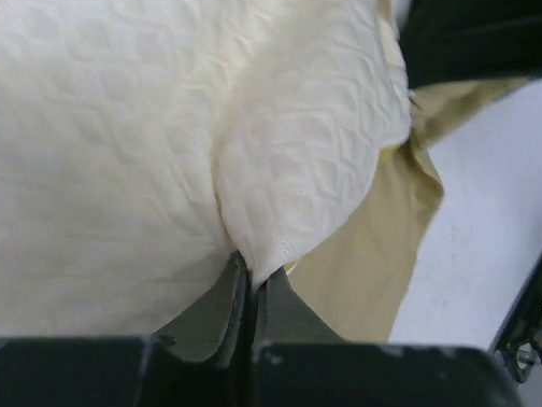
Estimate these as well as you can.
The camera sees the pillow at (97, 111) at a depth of 16 cm.
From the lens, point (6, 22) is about 15 cm away.
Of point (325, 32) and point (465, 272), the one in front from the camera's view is point (325, 32).
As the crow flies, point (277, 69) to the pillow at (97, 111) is 8 cm.
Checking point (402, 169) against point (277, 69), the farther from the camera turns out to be point (402, 169).
